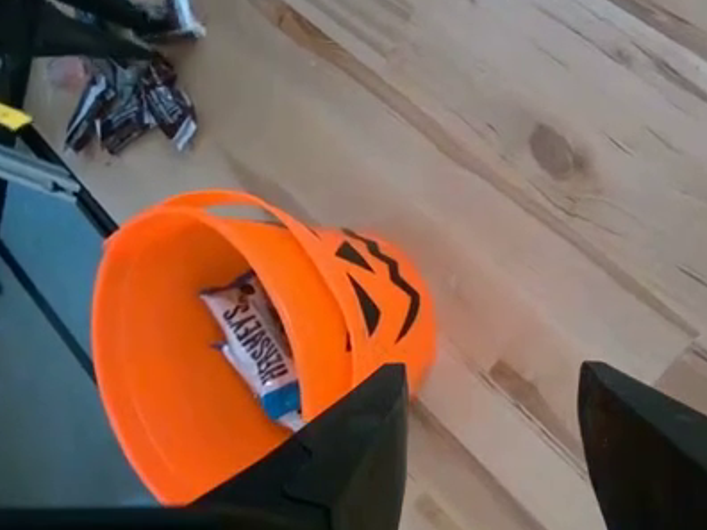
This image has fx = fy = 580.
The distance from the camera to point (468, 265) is 29.7 cm.
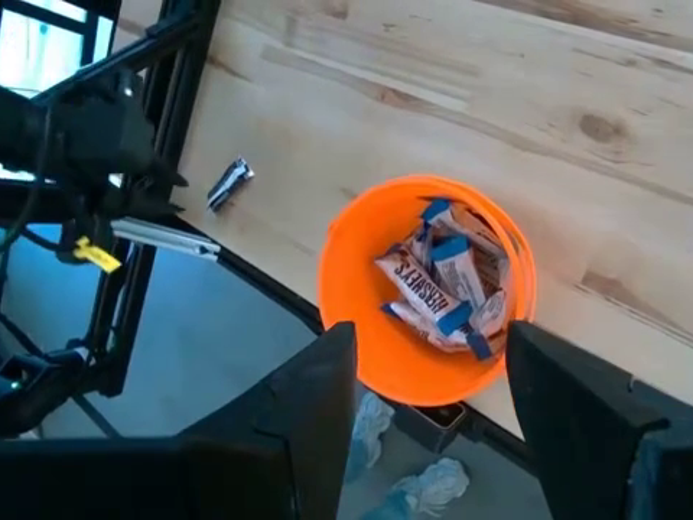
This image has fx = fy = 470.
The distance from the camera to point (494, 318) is 31.7 cm.
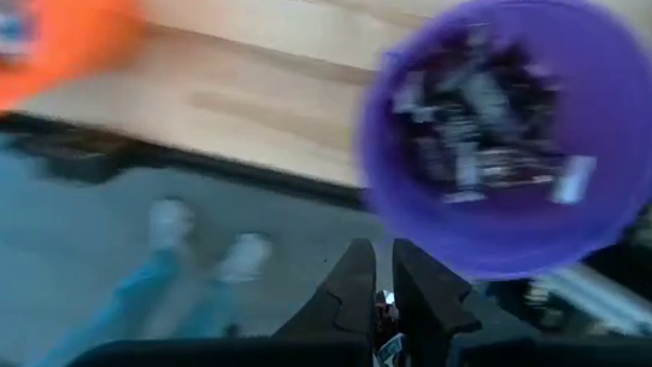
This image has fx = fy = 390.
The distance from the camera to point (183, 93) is 32.5 cm.
